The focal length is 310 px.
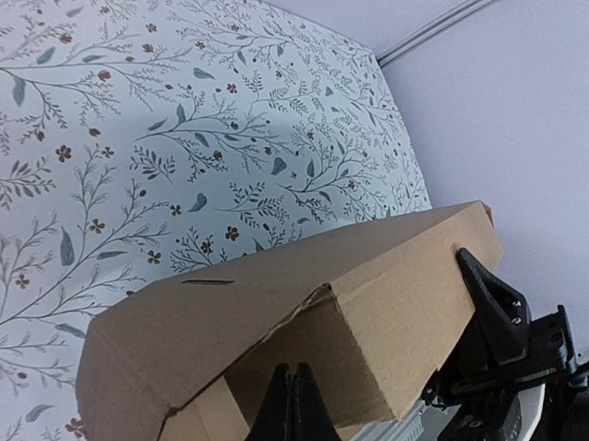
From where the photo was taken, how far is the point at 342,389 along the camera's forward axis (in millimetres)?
96

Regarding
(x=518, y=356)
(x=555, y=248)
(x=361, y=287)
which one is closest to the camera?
(x=361, y=287)

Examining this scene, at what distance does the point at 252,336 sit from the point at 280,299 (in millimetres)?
21

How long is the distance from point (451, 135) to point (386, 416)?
759 mm

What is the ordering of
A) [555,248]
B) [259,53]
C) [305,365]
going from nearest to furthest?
[305,365], [259,53], [555,248]

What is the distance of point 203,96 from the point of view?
36.4 cm

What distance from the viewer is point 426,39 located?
0.696 m

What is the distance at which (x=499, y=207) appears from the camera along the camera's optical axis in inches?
24.59

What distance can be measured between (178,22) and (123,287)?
0.356m

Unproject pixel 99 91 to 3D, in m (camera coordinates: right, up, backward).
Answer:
(-0.205, 0.133, -0.275)

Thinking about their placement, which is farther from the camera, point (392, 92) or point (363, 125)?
point (392, 92)

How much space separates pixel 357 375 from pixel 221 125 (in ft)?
1.114

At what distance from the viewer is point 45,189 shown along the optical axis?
0.223 metres

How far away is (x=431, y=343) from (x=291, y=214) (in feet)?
0.973

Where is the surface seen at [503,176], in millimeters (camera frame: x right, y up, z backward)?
(492, 90, -609)

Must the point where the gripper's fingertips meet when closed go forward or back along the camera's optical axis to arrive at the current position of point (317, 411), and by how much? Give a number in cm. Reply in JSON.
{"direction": "back", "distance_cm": 2.7}

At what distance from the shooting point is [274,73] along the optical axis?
1.516 feet

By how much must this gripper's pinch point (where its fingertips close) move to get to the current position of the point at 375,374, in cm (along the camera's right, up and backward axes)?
(2.8, -0.1, -0.1)

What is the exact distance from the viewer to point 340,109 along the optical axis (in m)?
0.553

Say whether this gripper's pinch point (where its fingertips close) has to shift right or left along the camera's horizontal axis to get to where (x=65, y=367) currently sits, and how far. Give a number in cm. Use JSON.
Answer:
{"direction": "left", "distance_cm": 19.0}

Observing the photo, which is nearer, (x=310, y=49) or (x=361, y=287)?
(x=361, y=287)

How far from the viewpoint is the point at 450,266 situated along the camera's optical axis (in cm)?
16.6

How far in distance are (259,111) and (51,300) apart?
0.343 meters

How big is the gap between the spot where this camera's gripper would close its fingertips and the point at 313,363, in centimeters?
1.2

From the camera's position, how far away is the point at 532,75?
1.704 feet

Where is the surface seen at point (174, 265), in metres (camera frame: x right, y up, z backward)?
(-0.114, -0.049, -0.289)

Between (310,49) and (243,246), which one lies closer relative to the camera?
(243,246)
